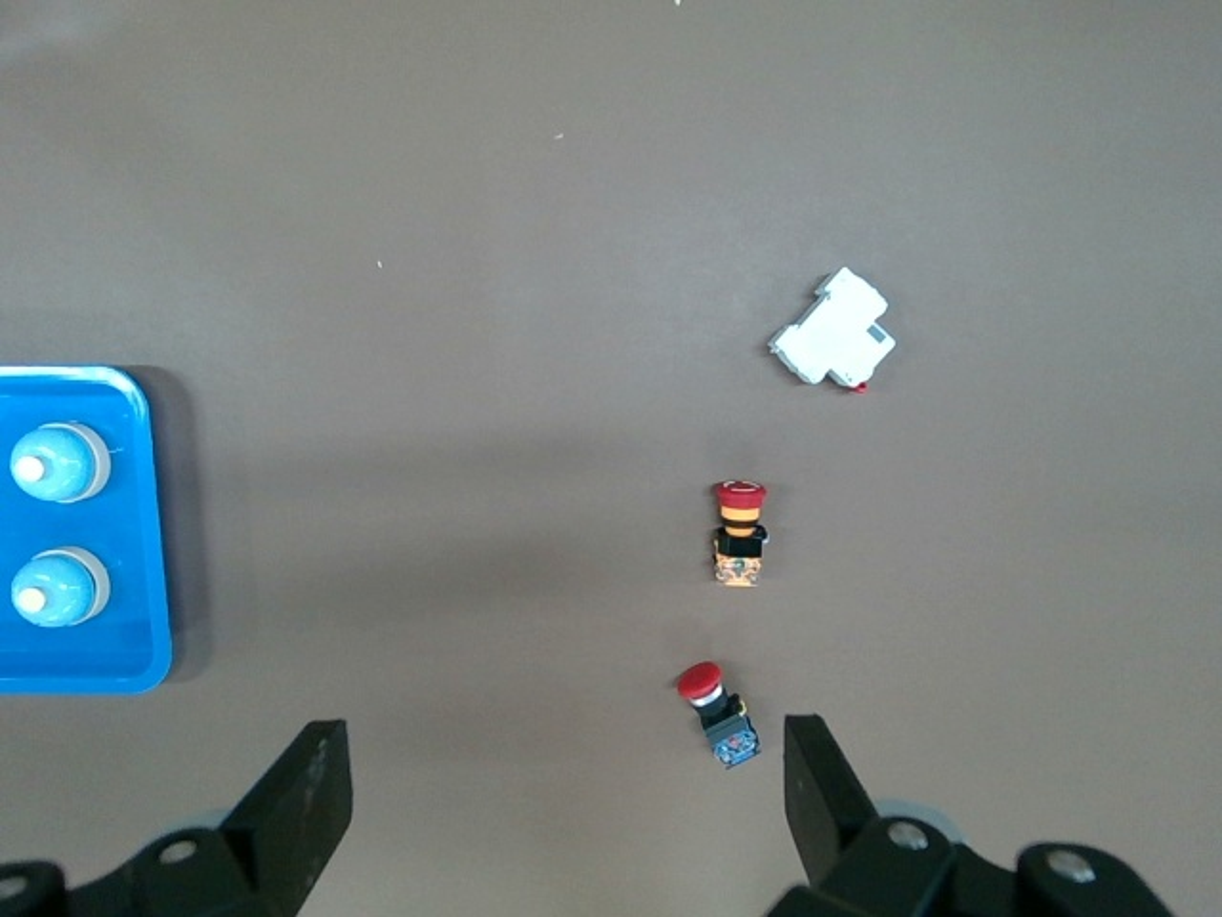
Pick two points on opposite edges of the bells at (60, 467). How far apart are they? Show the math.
True size ≈ 6.2 cm
Edges: (60, 423), (60, 503)
Size in pixels = 503 - 423 = 80 px
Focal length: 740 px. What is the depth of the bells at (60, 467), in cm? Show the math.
Depth = focal length · true size / size in pixels = 740 · 6.2 / 80 = 57.4 cm
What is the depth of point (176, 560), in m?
0.608
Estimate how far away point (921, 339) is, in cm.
56.0
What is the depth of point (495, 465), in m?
0.585
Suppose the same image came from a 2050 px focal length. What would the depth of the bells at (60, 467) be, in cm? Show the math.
Depth = focal length · true size / size in pixels = 2050 · 6.2 / 80 = 158.9 cm
